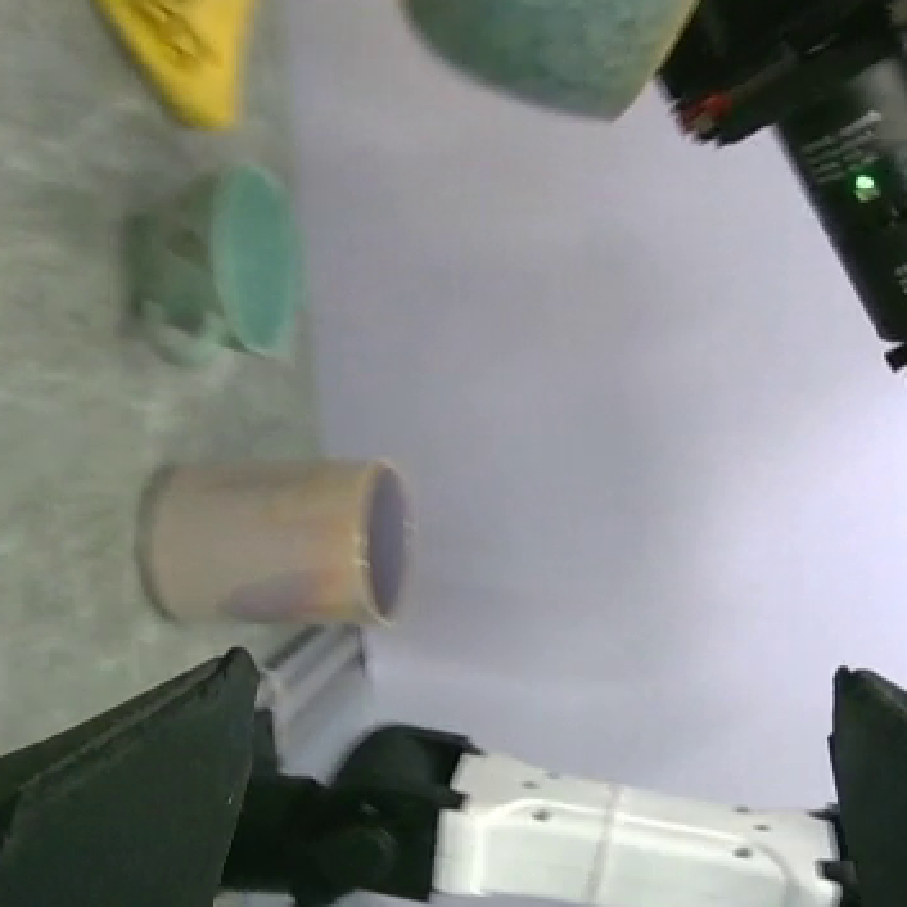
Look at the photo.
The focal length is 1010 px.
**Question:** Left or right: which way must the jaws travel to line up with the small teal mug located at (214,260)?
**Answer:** Easy: left.

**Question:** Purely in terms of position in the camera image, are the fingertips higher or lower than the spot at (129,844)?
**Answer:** In the camera image, the fingertips appear higher than the spot at (129,844).

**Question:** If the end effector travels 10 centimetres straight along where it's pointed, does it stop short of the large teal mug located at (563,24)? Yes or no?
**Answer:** Yes

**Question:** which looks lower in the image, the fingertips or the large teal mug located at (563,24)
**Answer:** In the image, the fingertips appear lower than the large teal mug located at (563,24).

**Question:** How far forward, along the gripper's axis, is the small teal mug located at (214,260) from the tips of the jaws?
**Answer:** 12.6 inches from the fingertips.

